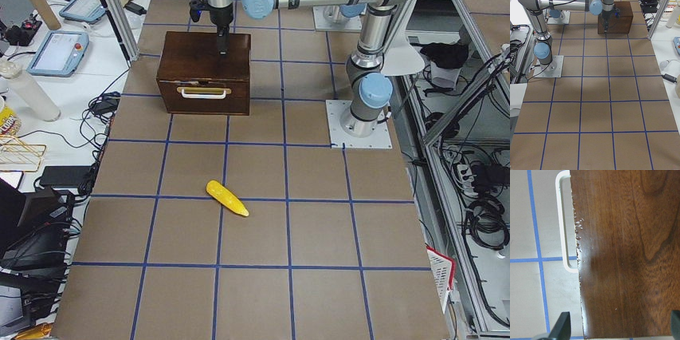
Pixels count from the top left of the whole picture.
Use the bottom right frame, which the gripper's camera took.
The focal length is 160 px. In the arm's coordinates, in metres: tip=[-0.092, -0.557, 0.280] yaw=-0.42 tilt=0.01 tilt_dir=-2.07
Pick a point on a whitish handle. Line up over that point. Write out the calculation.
Whitish handle: at (561, 223)
Going straight down, the gripper lands at: (615, 290)
Offset right in the image ~ -0.087 m
Offset up in the image ~ 0.097 m
Image right, in the arm's axes = (cos(yaw), sin(yaw)) = (cos(-0.42), sin(-0.42)) = (0.913, -0.408)
Image up, in the arm's axes = (-sin(yaw), cos(yaw)) = (0.408, 0.913)
Move = offset right * image right + offset up * image up = -0.087 * (0.913, -0.408) + 0.097 * (0.408, 0.913) = (-0.040, 0.124) m
New position = tip + move = (-0.092, -0.557) + (-0.040, 0.124) = (-0.132, -0.433) m
Distance to move = sqrt((-0.040)**2 + 0.124**2) = 0.130 m
Lined up before the move (within 0.02 m)? 0.130 >= 0.02, so no
